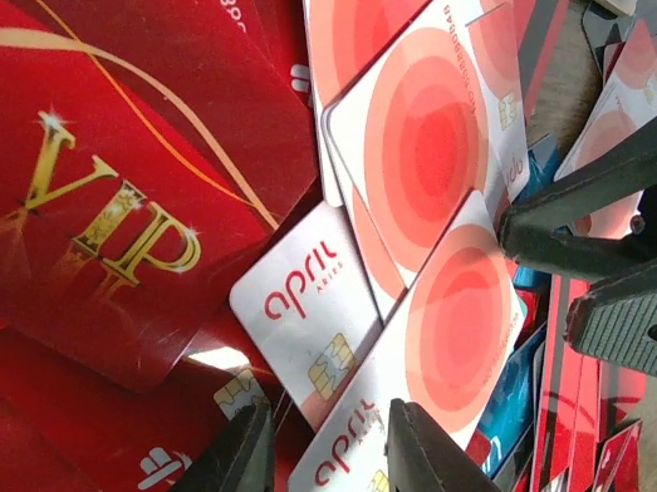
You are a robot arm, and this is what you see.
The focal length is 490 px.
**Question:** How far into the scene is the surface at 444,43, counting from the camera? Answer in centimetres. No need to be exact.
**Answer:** 11

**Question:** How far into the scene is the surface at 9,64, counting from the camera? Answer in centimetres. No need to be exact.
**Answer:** 6

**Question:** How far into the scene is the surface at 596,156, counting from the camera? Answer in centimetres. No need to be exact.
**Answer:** 18

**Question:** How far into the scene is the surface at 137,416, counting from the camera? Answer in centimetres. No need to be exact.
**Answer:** 8

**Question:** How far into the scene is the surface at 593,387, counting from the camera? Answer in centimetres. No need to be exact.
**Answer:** 20

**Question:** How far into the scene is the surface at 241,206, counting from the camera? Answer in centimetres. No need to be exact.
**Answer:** 8

